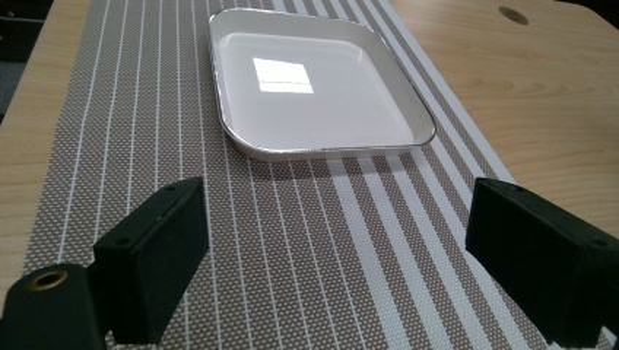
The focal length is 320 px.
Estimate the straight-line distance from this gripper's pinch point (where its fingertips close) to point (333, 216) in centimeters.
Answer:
7.4

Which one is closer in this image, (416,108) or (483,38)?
(416,108)

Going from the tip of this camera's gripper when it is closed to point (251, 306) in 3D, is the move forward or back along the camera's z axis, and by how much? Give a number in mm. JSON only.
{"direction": "forward", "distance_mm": 33}

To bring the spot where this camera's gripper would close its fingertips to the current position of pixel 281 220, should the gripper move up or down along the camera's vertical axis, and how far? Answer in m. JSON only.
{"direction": "down", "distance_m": 0.019}

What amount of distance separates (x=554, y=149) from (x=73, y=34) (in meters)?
0.395

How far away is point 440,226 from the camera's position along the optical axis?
19.7cm

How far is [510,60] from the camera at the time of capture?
368mm

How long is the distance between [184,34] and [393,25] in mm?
220

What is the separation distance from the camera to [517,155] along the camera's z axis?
0.262 meters

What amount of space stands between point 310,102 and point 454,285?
6.01 inches

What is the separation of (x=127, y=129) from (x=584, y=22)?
69.9cm

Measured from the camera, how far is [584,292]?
0.062 metres

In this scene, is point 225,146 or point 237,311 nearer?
point 237,311

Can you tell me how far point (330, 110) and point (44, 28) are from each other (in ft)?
0.669

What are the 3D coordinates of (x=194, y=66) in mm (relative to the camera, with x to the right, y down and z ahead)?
(-82, -78, 228)

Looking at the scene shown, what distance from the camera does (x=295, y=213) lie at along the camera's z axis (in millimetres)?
179

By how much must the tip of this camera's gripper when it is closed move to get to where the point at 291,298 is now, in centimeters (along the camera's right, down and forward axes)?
(-1.9, 5.3, 3.9)

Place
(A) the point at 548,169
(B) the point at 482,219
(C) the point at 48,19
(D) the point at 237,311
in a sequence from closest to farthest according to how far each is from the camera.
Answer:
(B) the point at 482,219
(D) the point at 237,311
(C) the point at 48,19
(A) the point at 548,169

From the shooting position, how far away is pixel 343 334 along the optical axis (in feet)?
0.484

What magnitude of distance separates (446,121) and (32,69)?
293 millimetres

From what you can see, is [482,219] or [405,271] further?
[405,271]

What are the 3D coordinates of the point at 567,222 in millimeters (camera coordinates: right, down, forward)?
(56, 10, 68)

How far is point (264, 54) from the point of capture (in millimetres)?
255

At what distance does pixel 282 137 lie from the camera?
20.8cm

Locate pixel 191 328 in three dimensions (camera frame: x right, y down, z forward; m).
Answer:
(-0.050, 0.066, 0.135)

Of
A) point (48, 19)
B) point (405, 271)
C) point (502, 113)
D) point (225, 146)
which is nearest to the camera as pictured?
point (405, 271)

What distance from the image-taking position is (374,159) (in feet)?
0.716
